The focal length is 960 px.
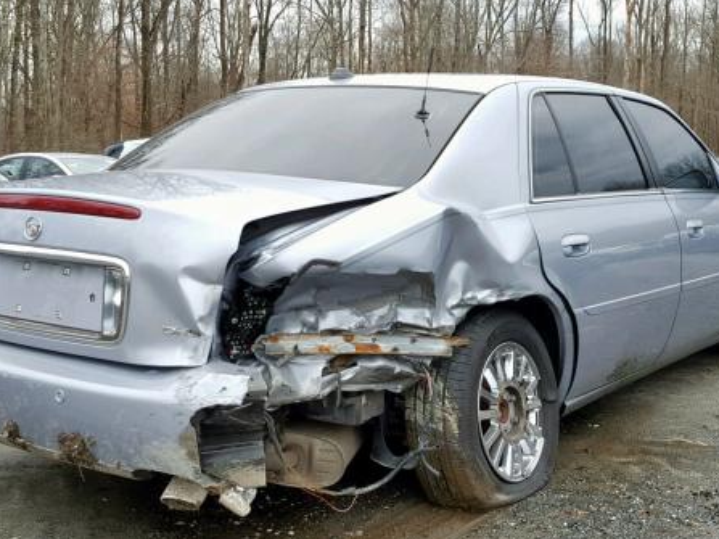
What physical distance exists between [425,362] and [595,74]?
5130 cm

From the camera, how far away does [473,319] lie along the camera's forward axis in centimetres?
337

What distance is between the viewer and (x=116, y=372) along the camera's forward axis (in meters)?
2.77

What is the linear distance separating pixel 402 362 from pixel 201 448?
74 cm

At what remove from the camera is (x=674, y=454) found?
4.28m

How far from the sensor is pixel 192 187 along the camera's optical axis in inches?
124

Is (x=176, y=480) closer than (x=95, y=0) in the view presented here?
Yes

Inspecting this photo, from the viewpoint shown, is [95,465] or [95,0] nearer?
[95,465]

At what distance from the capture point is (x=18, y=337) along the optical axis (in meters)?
3.01

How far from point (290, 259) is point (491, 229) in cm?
91

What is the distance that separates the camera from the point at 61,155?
14336 mm

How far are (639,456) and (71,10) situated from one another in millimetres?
26030

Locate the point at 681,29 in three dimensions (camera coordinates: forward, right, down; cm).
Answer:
(5624, 1867, -1391)

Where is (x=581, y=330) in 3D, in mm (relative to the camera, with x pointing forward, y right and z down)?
(3867, 891, 246)

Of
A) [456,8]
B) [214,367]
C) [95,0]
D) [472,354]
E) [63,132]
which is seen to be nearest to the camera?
[214,367]

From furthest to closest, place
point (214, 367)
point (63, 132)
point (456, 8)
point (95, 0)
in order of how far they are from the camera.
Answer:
point (456, 8)
point (95, 0)
point (63, 132)
point (214, 367)

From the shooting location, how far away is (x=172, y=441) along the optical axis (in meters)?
2.62

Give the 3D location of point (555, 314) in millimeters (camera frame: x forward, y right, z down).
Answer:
(3723, 759, 175)

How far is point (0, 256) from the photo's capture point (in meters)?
3.08

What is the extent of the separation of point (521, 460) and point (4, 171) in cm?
1255

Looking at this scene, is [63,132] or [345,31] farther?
[345,31]

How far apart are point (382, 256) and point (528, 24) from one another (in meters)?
45.1

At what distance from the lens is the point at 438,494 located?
344cm
